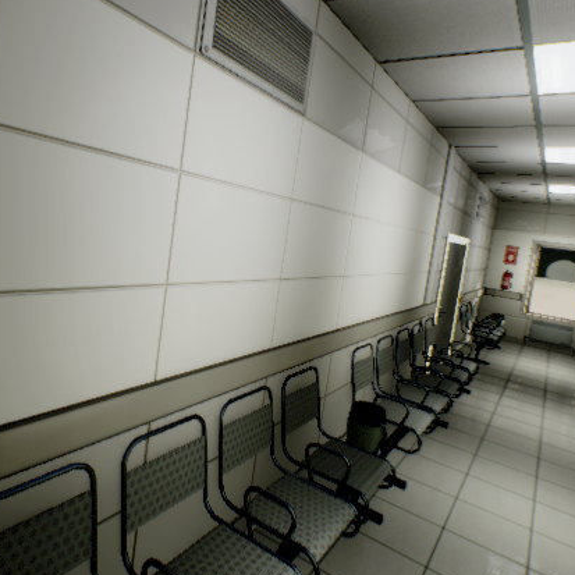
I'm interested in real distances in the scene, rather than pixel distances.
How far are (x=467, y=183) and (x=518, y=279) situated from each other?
4715 mm

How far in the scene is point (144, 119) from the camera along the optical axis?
5.34 ft

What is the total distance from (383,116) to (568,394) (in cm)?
591

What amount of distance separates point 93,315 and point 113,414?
0.41m

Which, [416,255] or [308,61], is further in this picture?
[416,255]

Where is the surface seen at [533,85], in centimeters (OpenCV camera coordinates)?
(192, -161, 368)

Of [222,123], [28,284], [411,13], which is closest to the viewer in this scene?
[28,284]

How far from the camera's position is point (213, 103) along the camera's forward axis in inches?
76.9

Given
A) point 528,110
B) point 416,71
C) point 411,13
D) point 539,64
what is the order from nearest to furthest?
point 411,13 < point 539,64 < point 416,71 < point 528,110

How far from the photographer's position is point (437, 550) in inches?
124

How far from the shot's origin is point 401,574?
2852 mm

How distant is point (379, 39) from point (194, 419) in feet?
8.94

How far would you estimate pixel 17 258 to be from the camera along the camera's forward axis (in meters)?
1.31

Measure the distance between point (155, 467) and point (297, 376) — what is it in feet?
4.76

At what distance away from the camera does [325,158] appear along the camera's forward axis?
9.88ft

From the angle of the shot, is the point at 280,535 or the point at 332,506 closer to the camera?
the point at 280,535

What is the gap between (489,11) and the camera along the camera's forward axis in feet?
8.46

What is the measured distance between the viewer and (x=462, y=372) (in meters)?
5.91

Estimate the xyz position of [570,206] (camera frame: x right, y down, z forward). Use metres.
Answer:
(6.21, -1.85, 10.68)

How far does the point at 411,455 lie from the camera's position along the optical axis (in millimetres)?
4418

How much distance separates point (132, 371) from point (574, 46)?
3256mm

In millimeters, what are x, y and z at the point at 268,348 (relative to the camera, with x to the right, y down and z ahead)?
(-135, 366, 2751)

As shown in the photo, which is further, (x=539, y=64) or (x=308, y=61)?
(x=539, y=64)
